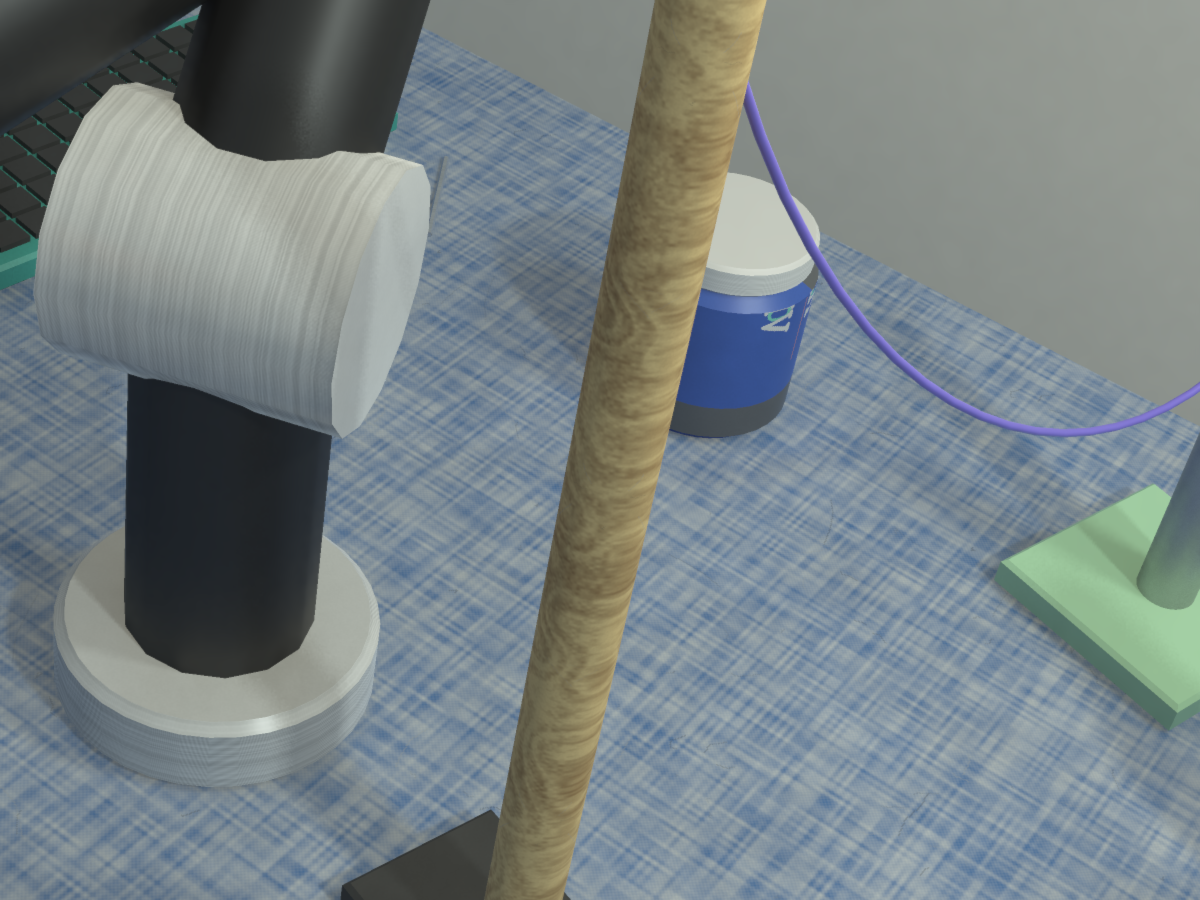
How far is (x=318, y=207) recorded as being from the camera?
27.03 inches

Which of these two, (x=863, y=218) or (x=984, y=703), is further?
(x=863, y=218)

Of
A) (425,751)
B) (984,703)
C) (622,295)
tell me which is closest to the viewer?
(622,295)

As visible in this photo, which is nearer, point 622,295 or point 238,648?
point 622,295

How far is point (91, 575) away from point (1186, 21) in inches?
28.73

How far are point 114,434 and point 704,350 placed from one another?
0.843 feet

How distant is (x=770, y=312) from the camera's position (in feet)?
3.149

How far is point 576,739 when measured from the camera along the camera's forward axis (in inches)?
26.49

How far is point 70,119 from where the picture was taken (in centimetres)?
109.3

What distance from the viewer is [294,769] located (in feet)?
2.694

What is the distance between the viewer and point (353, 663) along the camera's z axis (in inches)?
32.48

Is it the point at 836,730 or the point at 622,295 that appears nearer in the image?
the point at 622,295

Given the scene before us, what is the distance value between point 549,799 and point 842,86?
32.14 inches

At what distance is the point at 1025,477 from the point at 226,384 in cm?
44.8

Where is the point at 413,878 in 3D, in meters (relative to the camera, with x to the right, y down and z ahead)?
(-0.065, 0.150, 0.780)

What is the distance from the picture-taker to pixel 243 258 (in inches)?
26.90

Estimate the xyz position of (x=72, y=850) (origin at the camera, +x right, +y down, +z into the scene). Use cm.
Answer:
(-18.6, 14.2, 78.5)

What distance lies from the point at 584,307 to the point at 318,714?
1.058 feet

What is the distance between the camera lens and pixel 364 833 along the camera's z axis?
31.91 inches

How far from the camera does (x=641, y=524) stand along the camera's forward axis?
2.035 feet

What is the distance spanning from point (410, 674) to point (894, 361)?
0.278 m

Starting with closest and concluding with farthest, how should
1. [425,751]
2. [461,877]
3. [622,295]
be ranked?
[622,295], [461,877], [425,751]

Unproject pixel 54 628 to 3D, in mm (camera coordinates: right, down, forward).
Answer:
(-202, 66, 821)
